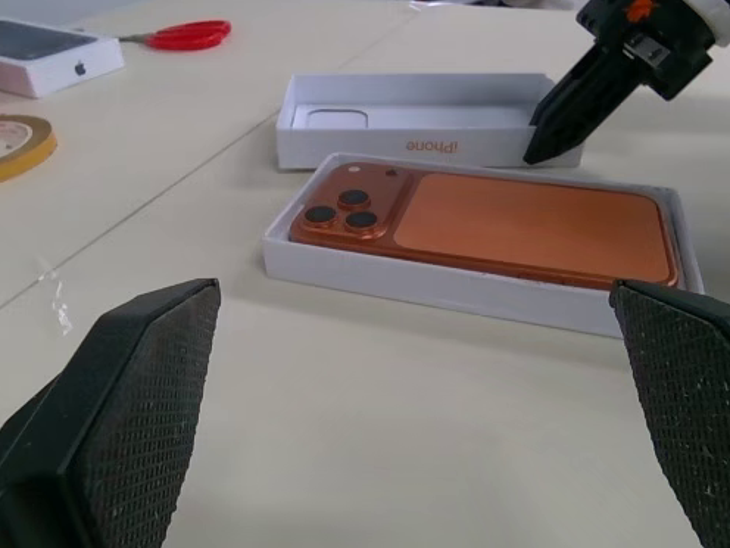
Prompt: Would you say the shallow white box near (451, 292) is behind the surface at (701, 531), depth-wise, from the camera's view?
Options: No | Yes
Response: Yes

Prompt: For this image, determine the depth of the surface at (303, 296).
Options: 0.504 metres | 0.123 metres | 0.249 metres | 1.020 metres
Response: 0.249 metres

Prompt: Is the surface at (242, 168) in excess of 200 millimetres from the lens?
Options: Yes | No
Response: Yes

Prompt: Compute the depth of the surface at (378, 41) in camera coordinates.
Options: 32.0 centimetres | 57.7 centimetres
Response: 57.7 centimetres

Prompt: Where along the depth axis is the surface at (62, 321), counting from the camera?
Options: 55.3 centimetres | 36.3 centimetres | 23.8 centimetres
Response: 23.8 centimetres

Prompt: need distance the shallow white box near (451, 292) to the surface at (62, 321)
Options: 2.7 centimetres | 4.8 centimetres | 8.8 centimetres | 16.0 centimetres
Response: 16.0 centimetres

